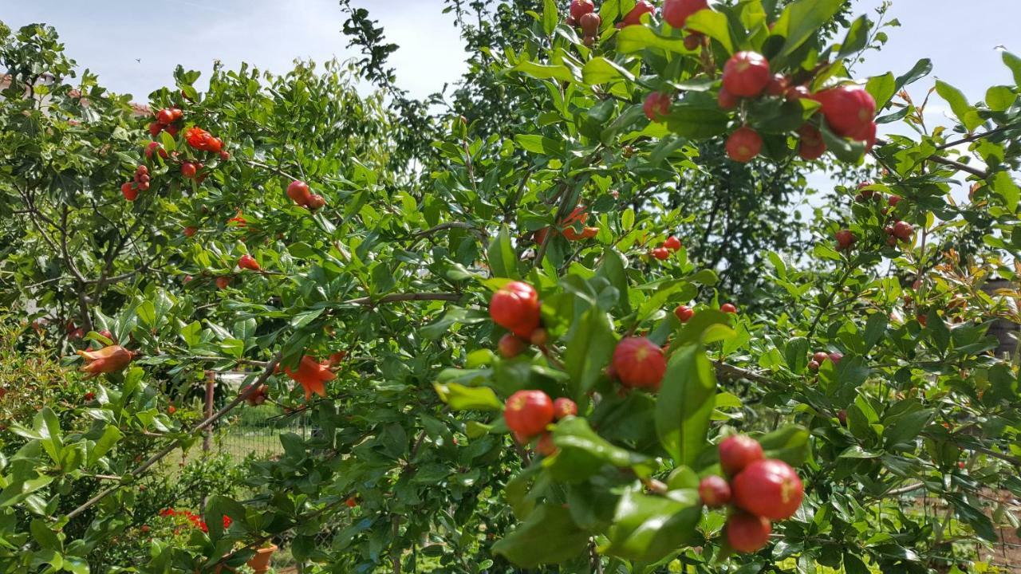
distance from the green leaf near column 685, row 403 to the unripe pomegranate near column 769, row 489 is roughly 4cm
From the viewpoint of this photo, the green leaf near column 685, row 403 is 26cm away.
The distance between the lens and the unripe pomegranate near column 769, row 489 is 23cm.
